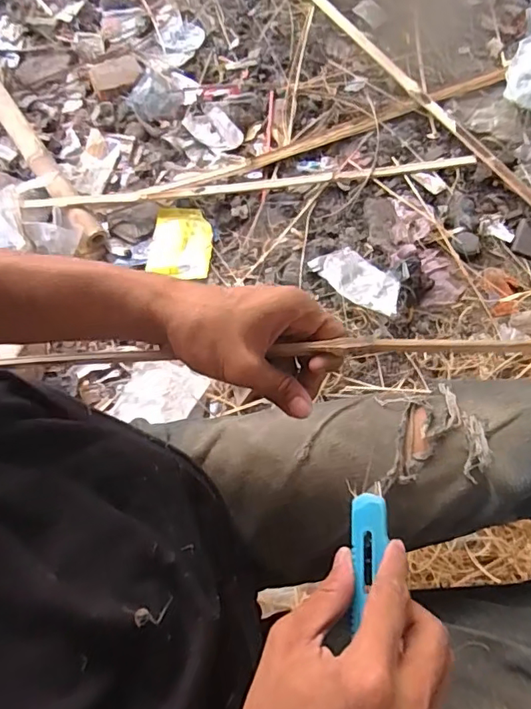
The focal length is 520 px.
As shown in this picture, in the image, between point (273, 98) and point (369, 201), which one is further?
point (273, 98)

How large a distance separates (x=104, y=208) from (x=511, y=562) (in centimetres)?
82.3

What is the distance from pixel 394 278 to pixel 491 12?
27.19 inches

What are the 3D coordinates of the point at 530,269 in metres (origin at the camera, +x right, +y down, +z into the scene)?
(0.431, -0.138, 0.781)

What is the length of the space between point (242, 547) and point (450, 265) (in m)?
0.581

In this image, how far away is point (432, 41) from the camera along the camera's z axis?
3.232 feet

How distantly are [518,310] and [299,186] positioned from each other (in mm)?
427

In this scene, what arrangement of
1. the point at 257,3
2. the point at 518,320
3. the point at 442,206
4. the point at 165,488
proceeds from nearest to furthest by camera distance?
the point at 165,488 → the point at 518,320 → the point at 442,206 → the point at 257,3

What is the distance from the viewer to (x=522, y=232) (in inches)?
31.40

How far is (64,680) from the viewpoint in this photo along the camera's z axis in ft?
1.079

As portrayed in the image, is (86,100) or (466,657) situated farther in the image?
(86,100)

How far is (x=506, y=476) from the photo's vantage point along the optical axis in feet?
1.292

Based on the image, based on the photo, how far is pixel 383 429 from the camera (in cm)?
42.8

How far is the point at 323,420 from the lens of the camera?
44.5cm

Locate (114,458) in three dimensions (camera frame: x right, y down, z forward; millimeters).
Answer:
(-108, 77, 403)

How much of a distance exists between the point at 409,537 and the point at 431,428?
95 mm

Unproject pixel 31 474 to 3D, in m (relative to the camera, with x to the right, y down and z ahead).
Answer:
(-0.156, 0.082, 0.381)

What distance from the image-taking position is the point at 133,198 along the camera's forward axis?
91.6 cm

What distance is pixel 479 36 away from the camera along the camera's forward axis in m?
0.977

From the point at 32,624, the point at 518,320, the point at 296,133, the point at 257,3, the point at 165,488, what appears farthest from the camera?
the point at 257,3

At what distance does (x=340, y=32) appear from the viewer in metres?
1.019

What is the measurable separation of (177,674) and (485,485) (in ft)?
0.856

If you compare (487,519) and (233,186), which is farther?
(233,186)
